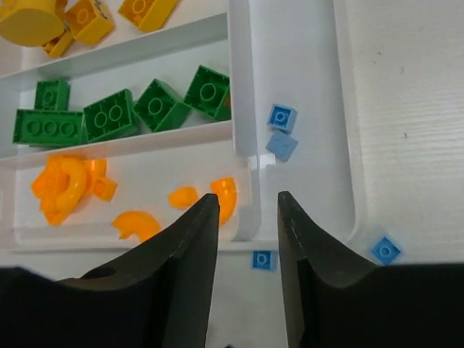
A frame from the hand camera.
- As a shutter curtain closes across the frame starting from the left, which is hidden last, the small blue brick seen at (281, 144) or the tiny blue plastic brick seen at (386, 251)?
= the tiny blue plastic brick
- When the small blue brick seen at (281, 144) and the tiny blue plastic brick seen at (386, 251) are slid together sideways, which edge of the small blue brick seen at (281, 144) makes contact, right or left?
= right
